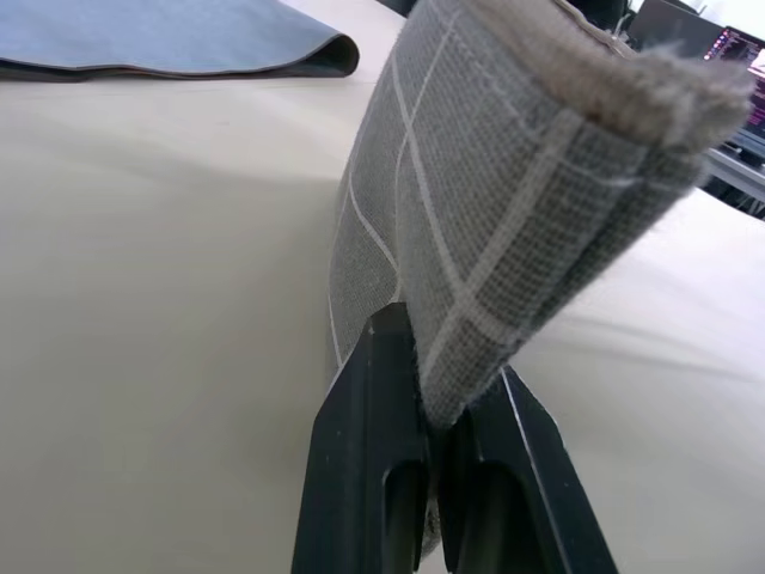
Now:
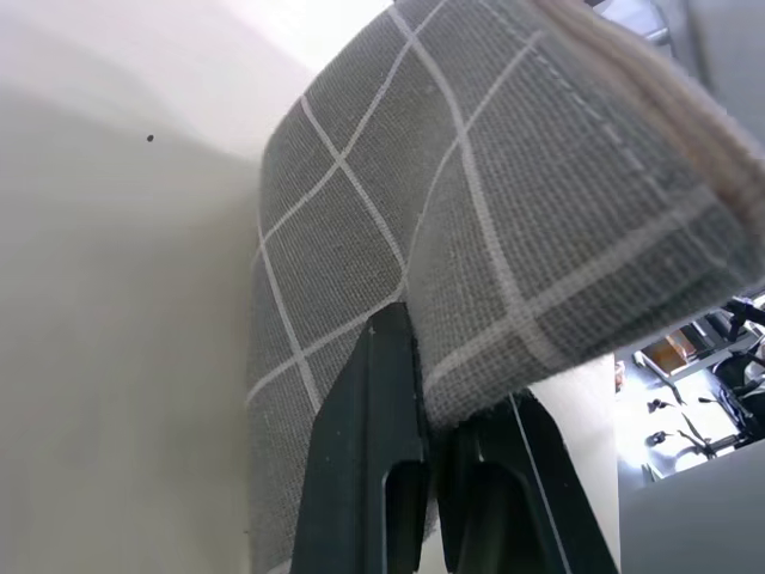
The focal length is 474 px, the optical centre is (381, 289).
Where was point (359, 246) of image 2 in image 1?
moved
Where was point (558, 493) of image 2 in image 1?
on the gripper
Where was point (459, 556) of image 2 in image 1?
on the gripper
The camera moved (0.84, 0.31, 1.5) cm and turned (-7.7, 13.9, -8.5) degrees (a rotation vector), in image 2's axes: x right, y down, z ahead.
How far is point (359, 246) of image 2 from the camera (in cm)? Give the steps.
In image 1: it moved, so can't triangulate
Estimated depth: about 10.9 cm
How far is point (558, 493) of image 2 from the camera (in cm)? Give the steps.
In image 1: it moves with the camera, so can't triangulate
Estimated depth: about 5.7 cm
